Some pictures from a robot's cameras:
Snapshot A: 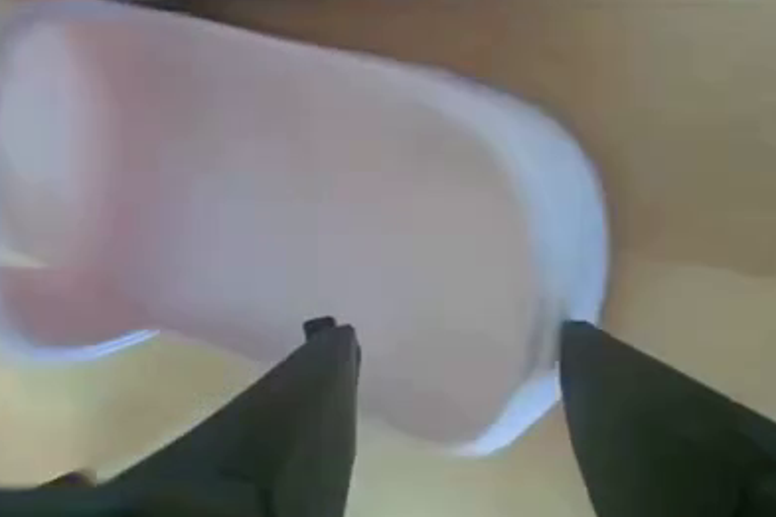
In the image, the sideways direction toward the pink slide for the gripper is left.
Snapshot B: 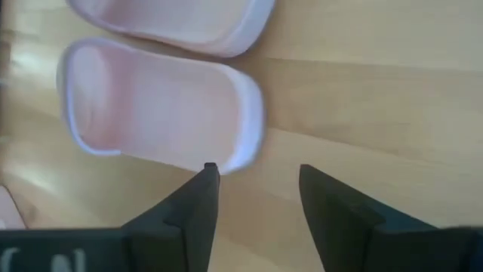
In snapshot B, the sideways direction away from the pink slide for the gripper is right.
